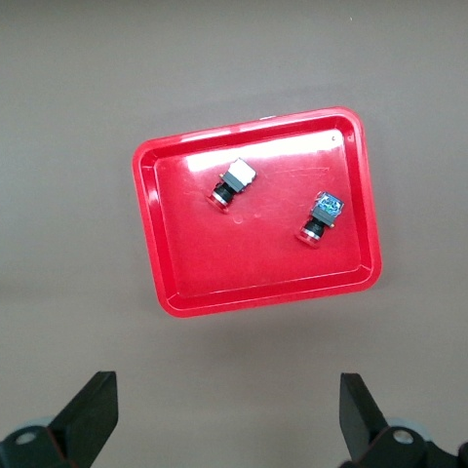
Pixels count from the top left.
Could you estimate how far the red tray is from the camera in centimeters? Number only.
57.6
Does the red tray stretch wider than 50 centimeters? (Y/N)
N
